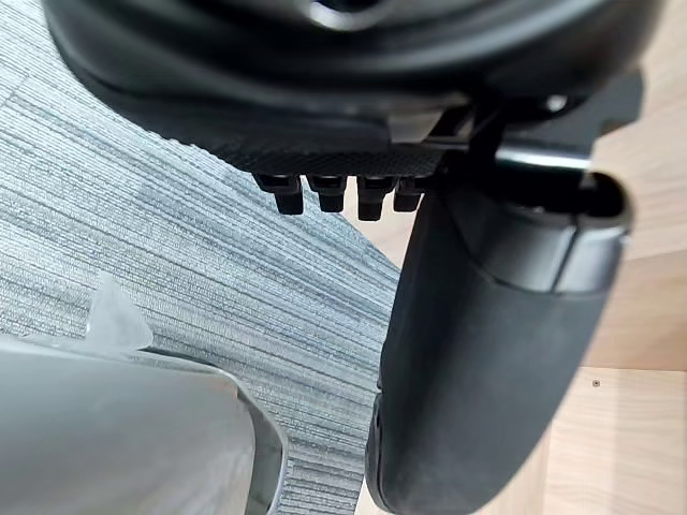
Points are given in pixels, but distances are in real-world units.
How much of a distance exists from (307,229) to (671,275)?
44.3 cm

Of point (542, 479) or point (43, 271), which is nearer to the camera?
point (43, 271)

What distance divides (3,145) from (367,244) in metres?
0.476

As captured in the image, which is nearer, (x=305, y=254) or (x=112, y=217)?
(x=112, y=217)

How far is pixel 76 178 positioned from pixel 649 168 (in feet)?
1.855

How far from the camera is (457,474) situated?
6.5 cm

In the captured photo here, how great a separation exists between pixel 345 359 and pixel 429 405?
46.8cm

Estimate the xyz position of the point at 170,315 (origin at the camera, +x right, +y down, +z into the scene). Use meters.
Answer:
(-0.233, 0.052, 0.399)

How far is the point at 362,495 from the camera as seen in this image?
49.0 cm

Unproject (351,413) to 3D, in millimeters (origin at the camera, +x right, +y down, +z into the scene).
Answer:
(-10, 220, 506)

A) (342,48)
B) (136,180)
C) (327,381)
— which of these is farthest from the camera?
(327,381)

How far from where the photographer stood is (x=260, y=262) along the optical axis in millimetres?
468

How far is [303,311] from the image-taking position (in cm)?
49.0

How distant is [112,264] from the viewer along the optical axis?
378 millimetres

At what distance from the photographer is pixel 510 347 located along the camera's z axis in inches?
1.99

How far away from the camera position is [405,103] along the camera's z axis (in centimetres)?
4.7

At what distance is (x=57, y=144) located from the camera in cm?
36.9

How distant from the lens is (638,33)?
0.142 ft

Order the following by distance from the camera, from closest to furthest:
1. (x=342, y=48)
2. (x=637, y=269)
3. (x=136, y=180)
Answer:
1. (x=342, y=48)
2. (x=637, y=269)
3. (x=136, y=180)

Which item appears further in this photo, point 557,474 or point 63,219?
point 557,474

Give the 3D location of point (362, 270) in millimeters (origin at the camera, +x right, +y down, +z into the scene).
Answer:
(7, -5, 558)

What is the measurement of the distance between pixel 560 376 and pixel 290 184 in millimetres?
122

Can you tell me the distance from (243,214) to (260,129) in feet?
1.470
